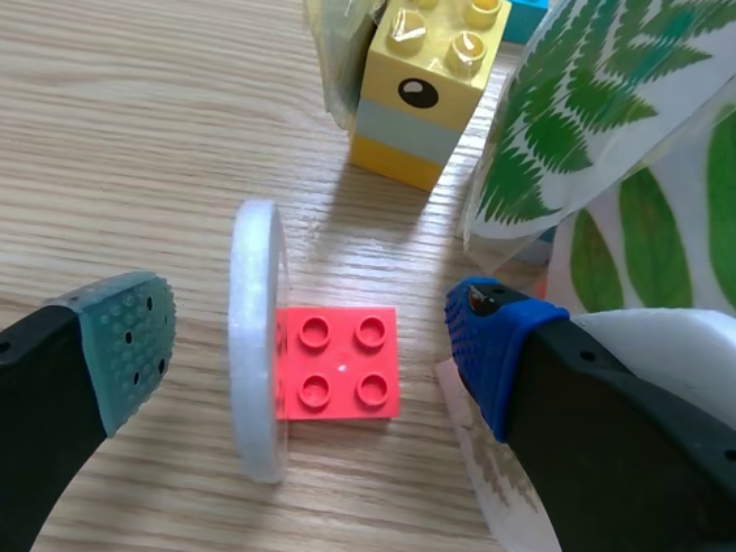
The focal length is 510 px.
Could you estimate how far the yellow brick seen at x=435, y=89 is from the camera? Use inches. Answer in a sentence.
It's about 5.3 inches away.
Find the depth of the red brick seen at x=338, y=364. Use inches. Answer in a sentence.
It's 6.1 inches away.
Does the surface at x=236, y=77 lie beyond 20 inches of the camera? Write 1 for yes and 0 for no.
0
